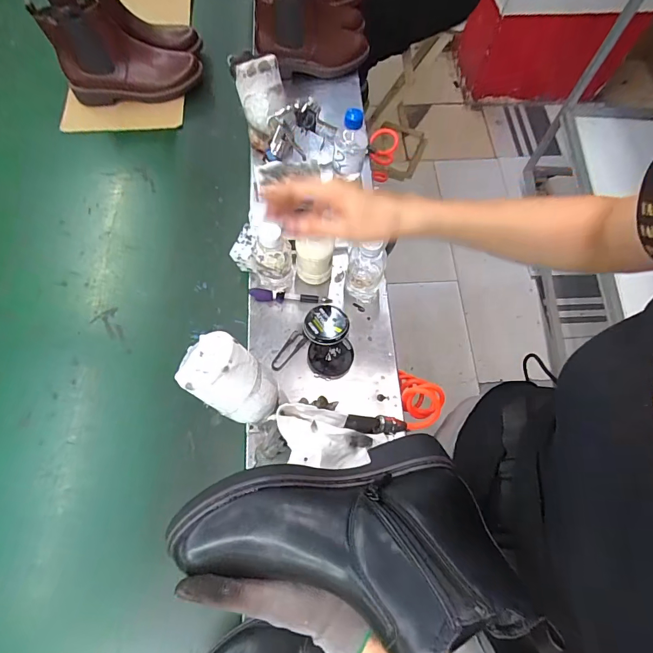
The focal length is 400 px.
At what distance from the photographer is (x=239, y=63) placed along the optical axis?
0.674 m

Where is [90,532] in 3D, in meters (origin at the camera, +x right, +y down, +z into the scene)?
(-0.325, 0.283, 0.547)

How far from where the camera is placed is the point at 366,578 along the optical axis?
0.259 metres

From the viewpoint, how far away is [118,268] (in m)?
0.709

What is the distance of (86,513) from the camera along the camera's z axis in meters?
0.557

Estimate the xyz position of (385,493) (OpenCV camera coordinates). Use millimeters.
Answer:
(46, 130, 309)

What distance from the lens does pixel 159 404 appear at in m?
0.618

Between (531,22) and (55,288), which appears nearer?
(55,288)

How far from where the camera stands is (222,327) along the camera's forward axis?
672 mm

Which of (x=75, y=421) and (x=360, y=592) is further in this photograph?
(x=75, y=421)

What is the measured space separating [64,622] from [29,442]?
255 mm

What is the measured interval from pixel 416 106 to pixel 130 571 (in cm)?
227.8

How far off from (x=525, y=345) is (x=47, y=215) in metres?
1.459

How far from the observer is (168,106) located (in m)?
0.873

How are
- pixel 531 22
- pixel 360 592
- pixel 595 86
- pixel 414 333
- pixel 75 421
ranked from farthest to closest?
pixel 595 86 > pixel 531 22 > pixel 414 333 > pixel 75 421 > pixel 360 592

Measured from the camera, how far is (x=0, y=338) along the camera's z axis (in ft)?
2.185

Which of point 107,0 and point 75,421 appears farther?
point 107,0

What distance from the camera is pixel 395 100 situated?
5.364 ft

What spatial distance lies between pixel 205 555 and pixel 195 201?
0.670m

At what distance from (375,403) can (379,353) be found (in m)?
0.080

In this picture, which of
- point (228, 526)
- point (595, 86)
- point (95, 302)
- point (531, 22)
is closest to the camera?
point (228, 526)

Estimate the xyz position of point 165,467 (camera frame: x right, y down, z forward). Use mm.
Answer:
(-236, 207, 581)

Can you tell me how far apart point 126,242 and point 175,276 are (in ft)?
0.405
